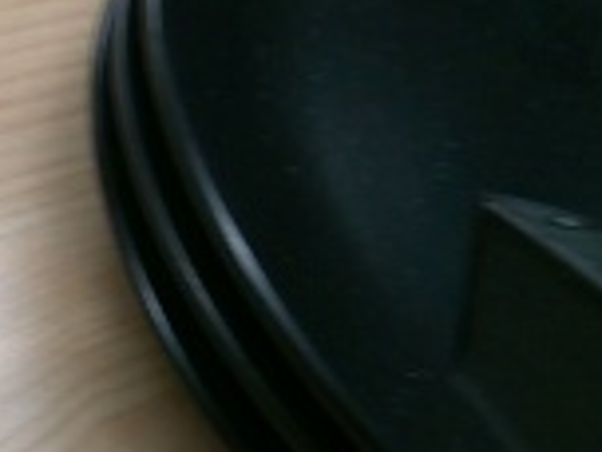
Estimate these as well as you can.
### i need the depth for pixel (172, 331)
14 cm

### How far does pixel (227, 216) lie from the point of view of this shot?
13 cm

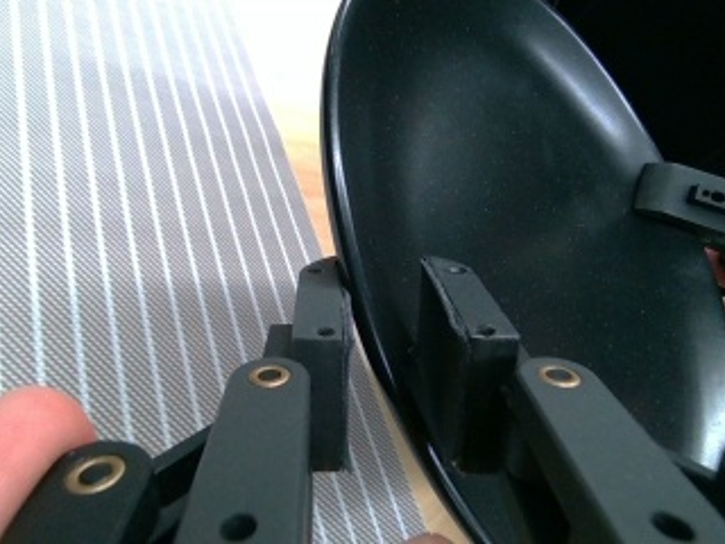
### i need the depth for pixel (655, 261)
22 cm

### How far does pixel (16, 255) lie from the point of view of this shot?
18 cm

